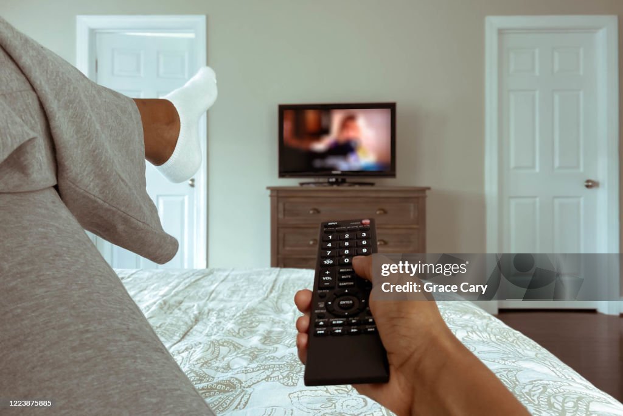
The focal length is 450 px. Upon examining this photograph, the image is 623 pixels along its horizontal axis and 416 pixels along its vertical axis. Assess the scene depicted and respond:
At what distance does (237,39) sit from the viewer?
3.14 m

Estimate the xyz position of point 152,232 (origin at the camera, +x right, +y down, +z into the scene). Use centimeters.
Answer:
(-22, 3, 62)

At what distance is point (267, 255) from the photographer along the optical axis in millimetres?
3189

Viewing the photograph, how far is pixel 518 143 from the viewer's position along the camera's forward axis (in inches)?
124

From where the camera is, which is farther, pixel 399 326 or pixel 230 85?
pixel 230 85

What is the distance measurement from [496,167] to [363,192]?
105 cm

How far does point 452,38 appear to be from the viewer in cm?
311

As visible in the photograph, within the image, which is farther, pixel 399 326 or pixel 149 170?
pixel 149 170

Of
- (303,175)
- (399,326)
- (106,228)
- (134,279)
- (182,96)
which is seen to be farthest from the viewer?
(303,175)

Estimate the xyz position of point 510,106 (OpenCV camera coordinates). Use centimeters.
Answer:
(138, -70, 314)

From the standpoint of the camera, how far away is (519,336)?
2.69 ft

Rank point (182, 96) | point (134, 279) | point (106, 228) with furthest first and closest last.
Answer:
point (134, 279), point (182, 96), point (106, 228)

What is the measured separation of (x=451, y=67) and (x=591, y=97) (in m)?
1.00

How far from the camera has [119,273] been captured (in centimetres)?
143

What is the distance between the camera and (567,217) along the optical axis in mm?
3127

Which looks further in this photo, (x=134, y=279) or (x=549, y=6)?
(x=549, y=6)

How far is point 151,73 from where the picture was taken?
3.23m

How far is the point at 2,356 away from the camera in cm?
33

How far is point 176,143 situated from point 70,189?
0.36 meters

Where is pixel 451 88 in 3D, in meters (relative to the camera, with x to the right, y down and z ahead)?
(0.97, -0.83, 3.13)

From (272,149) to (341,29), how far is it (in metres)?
0.96

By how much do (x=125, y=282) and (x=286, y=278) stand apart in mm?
460

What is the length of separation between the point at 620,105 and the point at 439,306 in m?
2.98
